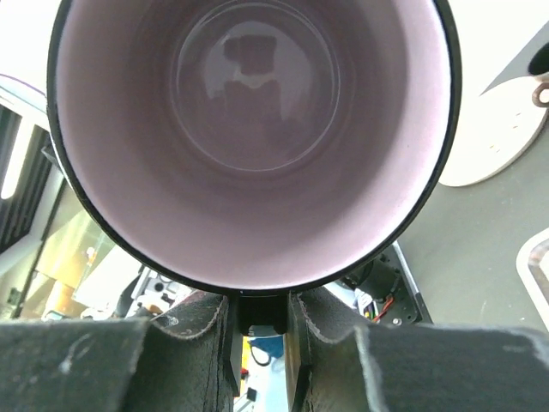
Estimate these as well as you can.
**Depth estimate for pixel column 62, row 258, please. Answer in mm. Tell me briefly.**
Close to 3964 millimetres.

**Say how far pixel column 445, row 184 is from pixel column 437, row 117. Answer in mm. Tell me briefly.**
Close to 578 millimetres.

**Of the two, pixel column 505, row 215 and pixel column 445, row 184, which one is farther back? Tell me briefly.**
That would be pixel column 445, row 184.

